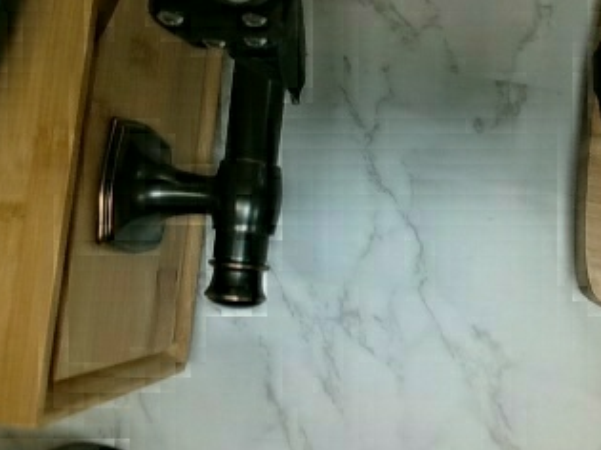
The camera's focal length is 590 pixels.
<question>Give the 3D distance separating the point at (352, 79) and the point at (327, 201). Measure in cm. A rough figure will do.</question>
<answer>Around 7 centimeters</answer>
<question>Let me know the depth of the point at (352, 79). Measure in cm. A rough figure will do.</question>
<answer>Around 32 centimeters</answer>
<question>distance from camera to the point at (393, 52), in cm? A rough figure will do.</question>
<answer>Around 31 centimeters</answer>
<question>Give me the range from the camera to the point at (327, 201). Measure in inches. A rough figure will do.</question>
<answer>Around 12 inches</answer>
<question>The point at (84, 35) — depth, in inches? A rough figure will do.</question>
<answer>Around 8 inches</answer>
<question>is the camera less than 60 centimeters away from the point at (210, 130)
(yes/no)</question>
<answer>Yes</answer>
